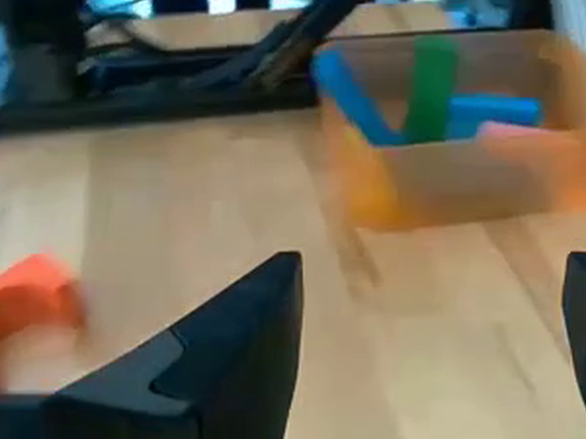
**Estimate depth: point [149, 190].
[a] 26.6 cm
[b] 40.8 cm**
b

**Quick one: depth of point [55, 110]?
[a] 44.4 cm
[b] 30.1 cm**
a

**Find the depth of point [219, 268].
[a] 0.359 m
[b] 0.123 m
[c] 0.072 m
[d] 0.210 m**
a

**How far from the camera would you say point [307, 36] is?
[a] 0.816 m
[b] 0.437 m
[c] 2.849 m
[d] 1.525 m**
b

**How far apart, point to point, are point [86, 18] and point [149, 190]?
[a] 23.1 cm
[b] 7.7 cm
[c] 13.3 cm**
c

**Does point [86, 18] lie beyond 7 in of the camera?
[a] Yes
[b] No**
a

